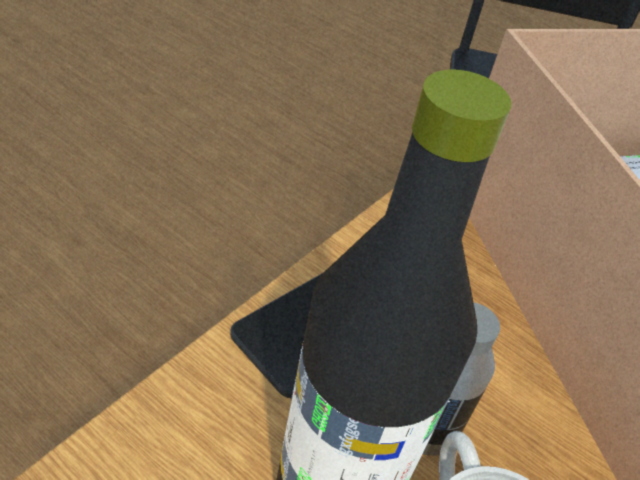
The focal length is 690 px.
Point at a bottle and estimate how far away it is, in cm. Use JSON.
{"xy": [397, 302], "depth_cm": 27.0}
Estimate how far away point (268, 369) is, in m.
0.489
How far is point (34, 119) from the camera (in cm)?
216.1
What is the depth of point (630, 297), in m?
0.446
